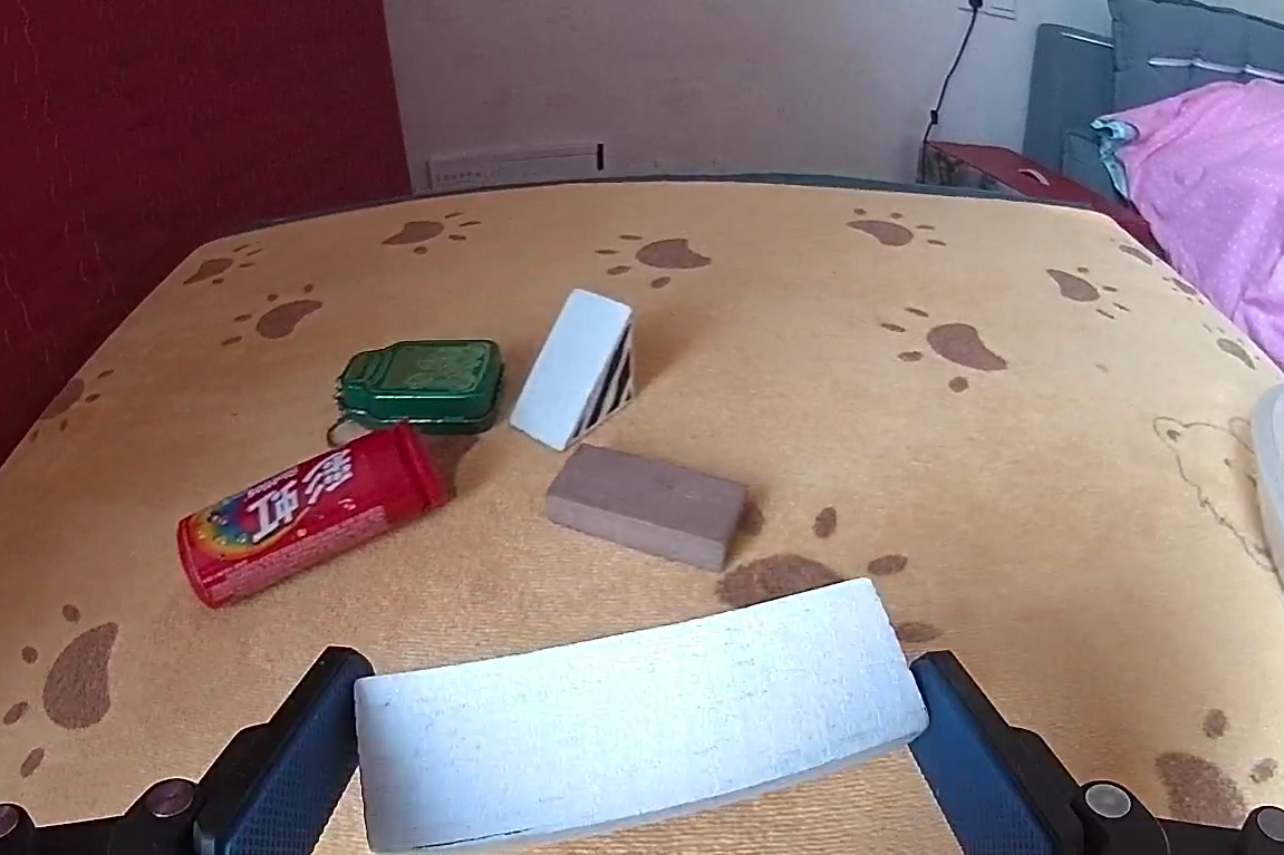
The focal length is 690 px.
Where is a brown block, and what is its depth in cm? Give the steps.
Location: (646, 506)
Edge pixels: (555, 477), (738, 531)
Apparent size = sqrt((738 - 555)**2 + (531 - 477)**2) = 191 px
Physical size ~ 6.1 cm
Depth = focal length * physical size / apparent size = 690 * 6.1 / 191 = 22.0 cm
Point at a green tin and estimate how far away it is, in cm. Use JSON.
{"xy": [423, 382], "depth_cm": 25.3}
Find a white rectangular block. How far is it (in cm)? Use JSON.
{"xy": [635, 720], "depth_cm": 9.8}
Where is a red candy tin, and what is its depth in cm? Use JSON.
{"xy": [311, 512], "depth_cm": 19.7}
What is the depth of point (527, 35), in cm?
126.1
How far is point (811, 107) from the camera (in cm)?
139.4
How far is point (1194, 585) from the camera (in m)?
0.187
